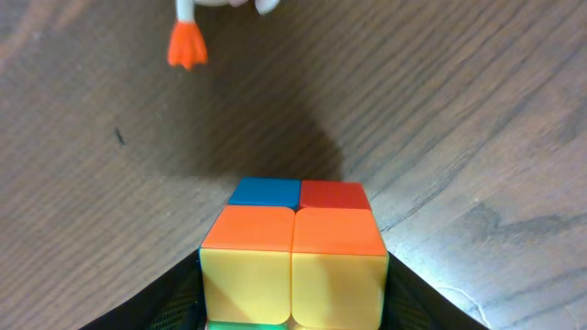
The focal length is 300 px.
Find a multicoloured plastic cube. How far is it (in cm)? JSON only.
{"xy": [294, 251], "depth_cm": 7.7}
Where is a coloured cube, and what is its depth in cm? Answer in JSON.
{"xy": [325, 193], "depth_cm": 11.1}
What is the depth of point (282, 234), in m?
0.083
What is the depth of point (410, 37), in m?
0.125
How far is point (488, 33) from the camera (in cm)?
12.4
